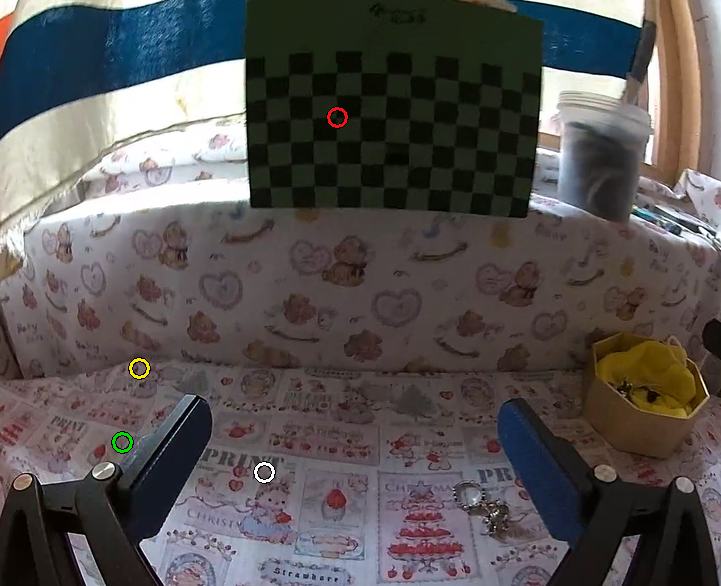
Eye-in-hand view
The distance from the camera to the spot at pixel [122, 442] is 18 centimetres.
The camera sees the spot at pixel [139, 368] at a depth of 26 centimetres.
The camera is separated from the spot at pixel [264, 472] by 18 centimetres.
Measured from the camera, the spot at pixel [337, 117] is 17 centimetres away.
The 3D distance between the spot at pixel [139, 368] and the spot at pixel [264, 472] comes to 17 centimetres.
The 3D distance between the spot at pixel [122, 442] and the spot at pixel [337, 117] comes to 26 centimetres.
